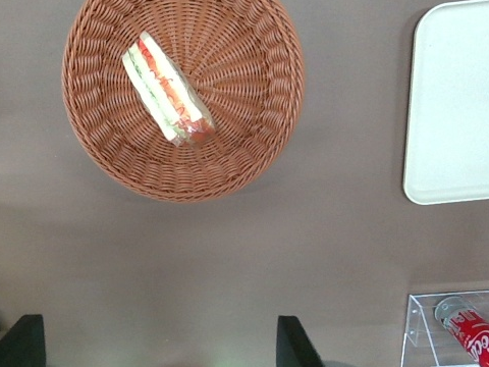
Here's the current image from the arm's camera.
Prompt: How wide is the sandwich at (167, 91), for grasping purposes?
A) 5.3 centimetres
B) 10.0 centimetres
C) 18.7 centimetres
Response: A

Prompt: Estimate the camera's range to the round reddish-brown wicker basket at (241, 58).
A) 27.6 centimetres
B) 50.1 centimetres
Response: B

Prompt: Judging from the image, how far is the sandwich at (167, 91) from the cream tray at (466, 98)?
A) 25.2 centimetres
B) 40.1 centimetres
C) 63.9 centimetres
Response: B

